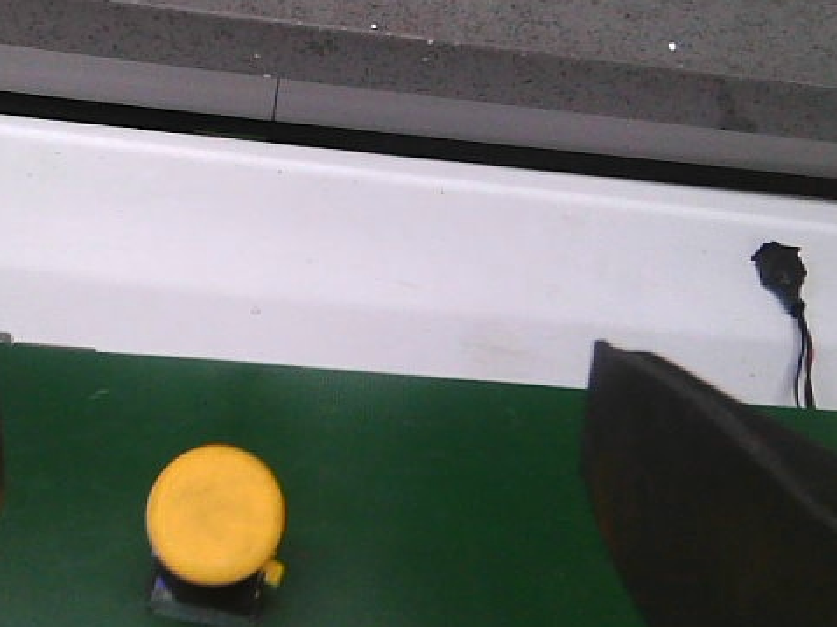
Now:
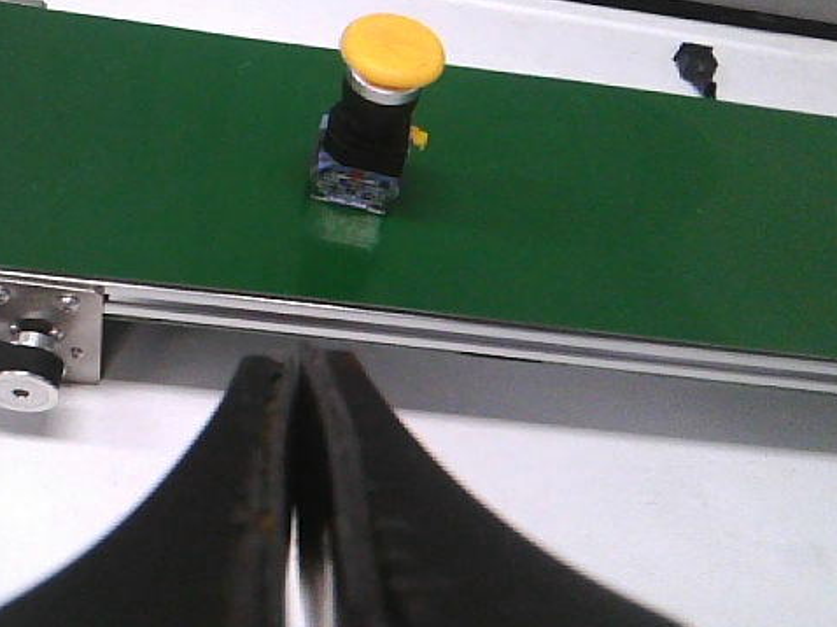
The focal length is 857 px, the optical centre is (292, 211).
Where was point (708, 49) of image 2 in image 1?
[794, 252]
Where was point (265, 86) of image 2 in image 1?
[262, 442]
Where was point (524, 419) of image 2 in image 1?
out of view
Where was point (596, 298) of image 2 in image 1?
out of view
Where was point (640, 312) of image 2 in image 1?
out of view
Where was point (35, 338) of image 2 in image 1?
out of view
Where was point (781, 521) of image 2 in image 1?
out of view
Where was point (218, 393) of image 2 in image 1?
out of view
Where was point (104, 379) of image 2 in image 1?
out of view
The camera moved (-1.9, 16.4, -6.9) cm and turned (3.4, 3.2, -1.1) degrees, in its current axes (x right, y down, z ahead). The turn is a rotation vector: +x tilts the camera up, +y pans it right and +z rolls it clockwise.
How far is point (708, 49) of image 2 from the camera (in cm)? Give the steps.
Same point in image 1: (794, 252)
Lens distortion: small
With the camera's turn undone = (794, 252) rotated by (-3.4, -3.2, 1.1) degrees = (733, 310)
Disparity in y = 310 − 49 = 261 px
Pixels from centre = 310 − 211 = 99 px
Depth = (focal length × move down − pixels from centre × move ahead) / disparity = (857 × 16.4 − 99 × (-6.9)) / 261 = (14054.8 − (-683.1)) / 261 = 14737.9 / 261 = 56.5 cm
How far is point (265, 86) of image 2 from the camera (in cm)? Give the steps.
Same point in image 1: (262, 442)
Lens distortion: small
With the camera's turn undone = (262, 442) rotated by (-3.4, -3.2, 1.1) degrees = (208, 497)
Disparity in y = 497 − 86 = 411 px
Pixels from centre = 497 − 211 = 286 px
Depth = (focal length × move down − pixels from centre × move ahead) / disparity = (857 × 16.4 − 286 × (-6.9)) / 411 = (14054.8 − (-1973.4)) / 411 = 16028.2 / 411 = 39.0 cm
